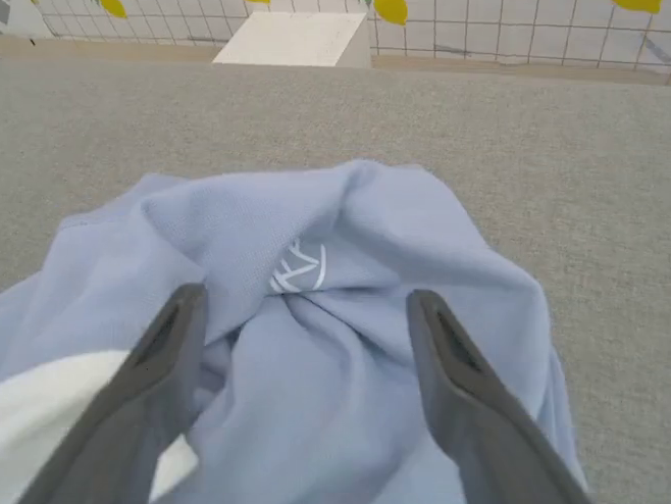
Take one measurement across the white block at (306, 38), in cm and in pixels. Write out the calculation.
True size ≈ 23.7 cm
Edge pixels: (232, 37), (369, 40)
Size in pixels = √((369 − 232)² + (40 − 37)²) = 137 px
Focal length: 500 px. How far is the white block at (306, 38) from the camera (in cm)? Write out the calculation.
Depth = focal length × true size ÷ size in pixels = 500 × 23.7 ÷ 137 = 86.5 cm
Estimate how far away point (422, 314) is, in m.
0.10
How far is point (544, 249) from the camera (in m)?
0.23
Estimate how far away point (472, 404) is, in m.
0.08
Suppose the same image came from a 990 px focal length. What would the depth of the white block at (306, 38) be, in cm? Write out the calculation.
Depth = focal length × true size ÷ size in pixels = 990 × 23.7 ÷ 137 = 171.3 cm
